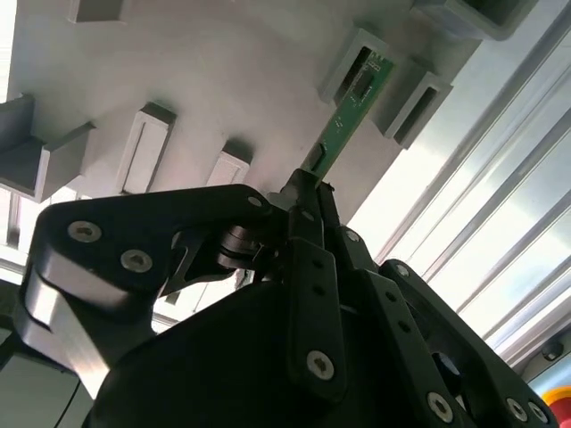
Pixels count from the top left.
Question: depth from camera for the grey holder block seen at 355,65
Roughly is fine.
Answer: 16 centimetres

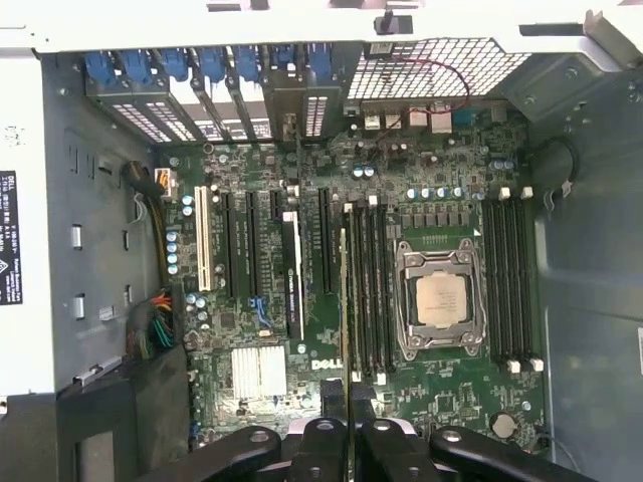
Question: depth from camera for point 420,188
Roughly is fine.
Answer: 35 centimetres

